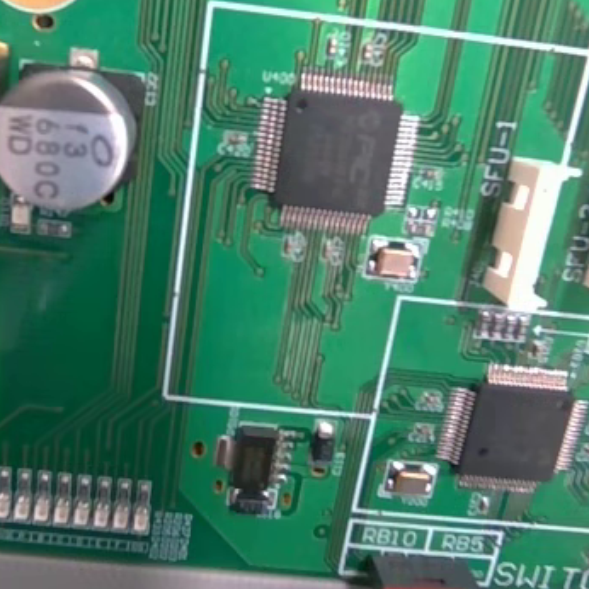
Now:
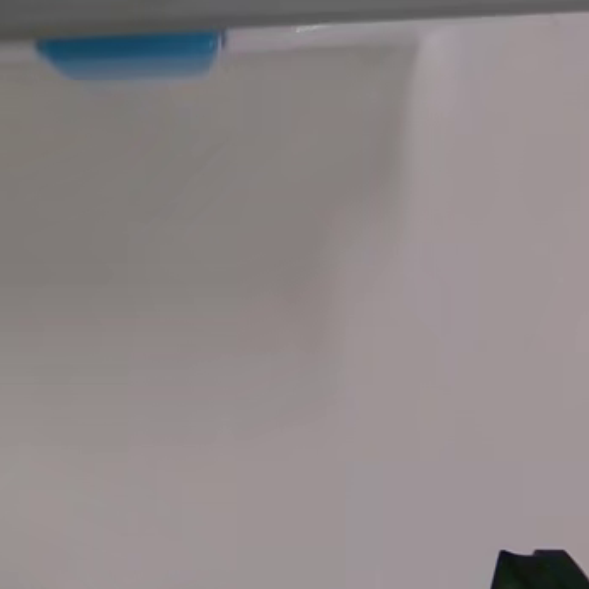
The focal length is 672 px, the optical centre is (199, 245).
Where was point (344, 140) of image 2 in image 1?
hidden
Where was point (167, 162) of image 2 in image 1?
hidden
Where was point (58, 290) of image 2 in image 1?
hidden
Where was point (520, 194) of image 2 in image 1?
out of view
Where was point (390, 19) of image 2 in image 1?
out of view
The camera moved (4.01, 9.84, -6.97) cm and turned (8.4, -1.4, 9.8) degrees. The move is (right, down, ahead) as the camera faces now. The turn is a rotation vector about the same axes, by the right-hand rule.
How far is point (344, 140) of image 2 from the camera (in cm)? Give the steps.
Match in image 1: hidden, so can't triangulate
Estimated depth: about 28.0 cm
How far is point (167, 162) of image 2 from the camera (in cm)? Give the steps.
Match in image 1: hidden, so can't triangulate
Estimated depth: about 27.9 cm
